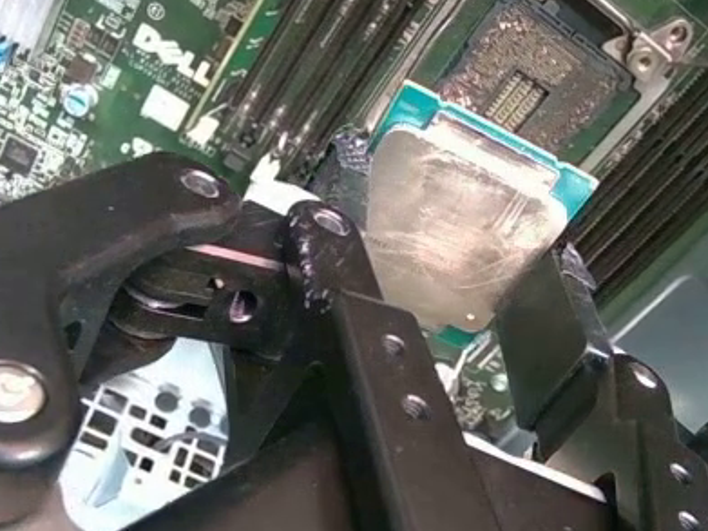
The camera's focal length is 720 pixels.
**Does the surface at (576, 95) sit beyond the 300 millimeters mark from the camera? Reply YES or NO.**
NO

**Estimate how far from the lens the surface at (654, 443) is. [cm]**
Looks like 9.5 centimeters.

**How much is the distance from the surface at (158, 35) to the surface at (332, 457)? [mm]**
Looks like 193 millimeters.

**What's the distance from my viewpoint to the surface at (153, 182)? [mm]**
Around 101 millimeters.

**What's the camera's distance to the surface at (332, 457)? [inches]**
3.0 inches, roughly.

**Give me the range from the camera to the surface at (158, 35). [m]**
Approximately 0.233 meters.

